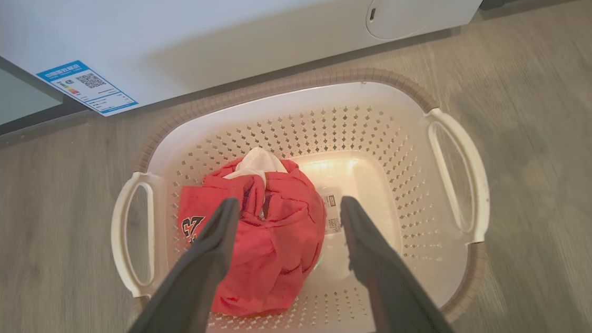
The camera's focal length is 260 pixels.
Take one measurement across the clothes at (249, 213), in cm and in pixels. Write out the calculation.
True size ≈ 18.5 cm
Opposite edges: (229, 162), (288, 307)
Size in pixels = √((288 - 229)² + (307 - 162)²) = 157 px
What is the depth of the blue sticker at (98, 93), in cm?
35.1
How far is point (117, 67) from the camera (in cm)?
33.2
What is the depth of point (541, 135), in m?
0.348
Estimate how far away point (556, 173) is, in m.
0.332
